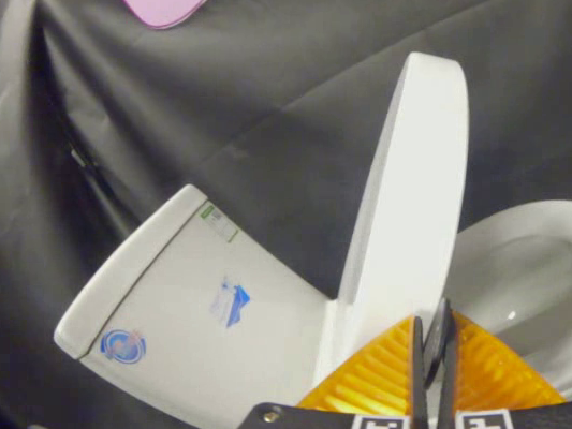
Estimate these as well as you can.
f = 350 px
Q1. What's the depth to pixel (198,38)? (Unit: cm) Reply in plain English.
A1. From the viewpoint of this photo, pixel (198,38) is 65.7 cm away.

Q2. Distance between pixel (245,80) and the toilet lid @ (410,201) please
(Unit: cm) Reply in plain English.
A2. From pixel (245,80) to the toilet lid @ (410,201) it is 63.6 cm.

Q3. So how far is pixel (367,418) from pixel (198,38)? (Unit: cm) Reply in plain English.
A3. As the crow flies, pixel (367,418) to pixel (198,38) is 78.5 cm.

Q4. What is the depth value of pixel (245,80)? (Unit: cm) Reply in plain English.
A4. Along the camera's viewing axis, pixel (245,80) is 67.6 cm out.

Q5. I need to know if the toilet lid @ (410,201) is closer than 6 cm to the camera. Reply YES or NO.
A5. NO

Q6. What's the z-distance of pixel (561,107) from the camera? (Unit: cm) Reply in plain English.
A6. Pixel (561,107) has a depth from the camera of 49.6 cm.

